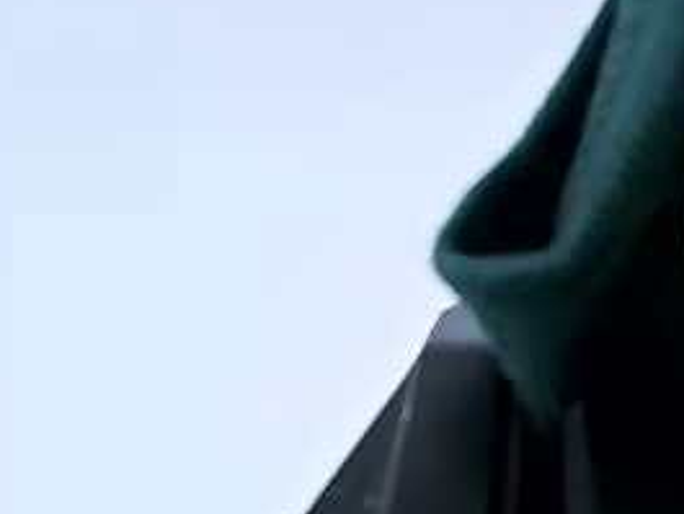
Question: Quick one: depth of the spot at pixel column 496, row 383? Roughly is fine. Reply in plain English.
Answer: The camera is separated from the spot at pixel column 496, row 383 by 6 cm.

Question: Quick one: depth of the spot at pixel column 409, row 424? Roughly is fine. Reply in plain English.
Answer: The camera is separated from the spot at pixel column 409, row 424 by 6 cm.

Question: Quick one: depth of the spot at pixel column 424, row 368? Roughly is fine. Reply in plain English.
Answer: The camera is separated from the spot at pixel column 424, row 368 by 7 cm.

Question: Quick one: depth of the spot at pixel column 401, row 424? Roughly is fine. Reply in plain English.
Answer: The camera is separated from the spot at pixel column 401, row 424 by 6 cm.

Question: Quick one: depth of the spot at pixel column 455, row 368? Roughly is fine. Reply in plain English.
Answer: The camera is separated from the spot at pixel column 455, row 368 by 7 cm.

